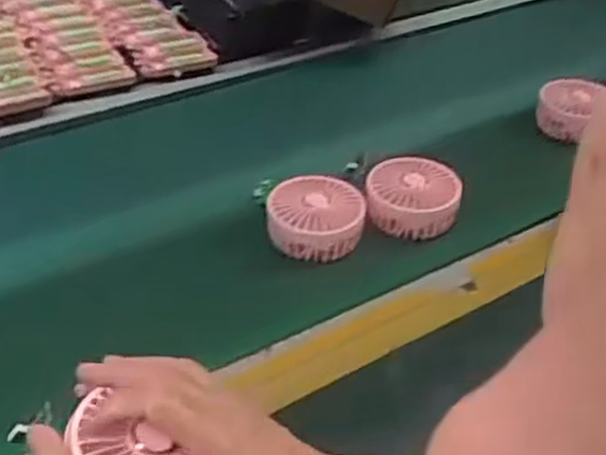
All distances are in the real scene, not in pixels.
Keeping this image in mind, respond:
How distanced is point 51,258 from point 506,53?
721 mm

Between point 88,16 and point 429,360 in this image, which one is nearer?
point 429,360

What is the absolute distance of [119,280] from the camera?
28.85 inches

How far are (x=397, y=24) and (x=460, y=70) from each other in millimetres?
107

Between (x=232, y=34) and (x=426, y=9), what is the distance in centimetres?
31.2

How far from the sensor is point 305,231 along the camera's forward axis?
723 millimetres

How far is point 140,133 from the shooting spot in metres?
0.94

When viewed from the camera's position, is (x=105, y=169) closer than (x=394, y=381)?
No

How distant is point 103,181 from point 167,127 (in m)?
0.10

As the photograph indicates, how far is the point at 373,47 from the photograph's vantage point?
3.541ft

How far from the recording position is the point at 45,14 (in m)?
1.10

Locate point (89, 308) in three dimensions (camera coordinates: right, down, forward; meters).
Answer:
(-0.185, 0.070, 0.730)

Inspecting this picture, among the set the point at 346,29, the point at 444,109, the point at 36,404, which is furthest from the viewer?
the point at 346,29

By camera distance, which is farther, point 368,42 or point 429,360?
point 368,42

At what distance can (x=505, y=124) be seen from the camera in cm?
93.3

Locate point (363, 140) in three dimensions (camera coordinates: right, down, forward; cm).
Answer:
(7.0, -10.1, 96.7)

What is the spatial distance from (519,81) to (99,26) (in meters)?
0.56

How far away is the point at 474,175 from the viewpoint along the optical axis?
915 millimetres

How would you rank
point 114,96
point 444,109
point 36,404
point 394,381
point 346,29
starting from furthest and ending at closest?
1. point 346,29
2. point 444,109
3. point 114,96
4. point 36,404
5. point 394,381

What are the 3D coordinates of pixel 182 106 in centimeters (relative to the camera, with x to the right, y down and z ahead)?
(-13.7, -13.8, 95.1)

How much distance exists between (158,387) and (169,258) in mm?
287

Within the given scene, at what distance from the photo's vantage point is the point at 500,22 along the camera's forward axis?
47.55 inches

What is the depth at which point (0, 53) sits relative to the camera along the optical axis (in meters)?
1.00
